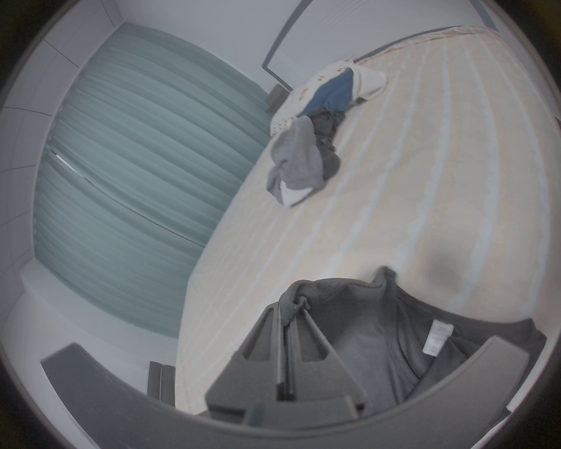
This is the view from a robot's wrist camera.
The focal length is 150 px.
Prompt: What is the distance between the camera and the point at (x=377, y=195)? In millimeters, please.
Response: 202 mm

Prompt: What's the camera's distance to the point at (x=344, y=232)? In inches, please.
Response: 8.9 in

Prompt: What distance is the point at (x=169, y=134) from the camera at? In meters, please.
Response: 1.061 m

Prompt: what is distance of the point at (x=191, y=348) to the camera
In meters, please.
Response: 0.505 m

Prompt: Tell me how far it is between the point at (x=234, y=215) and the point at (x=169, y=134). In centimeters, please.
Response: 108.6 cm

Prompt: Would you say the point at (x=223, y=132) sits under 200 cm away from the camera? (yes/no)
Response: Yes

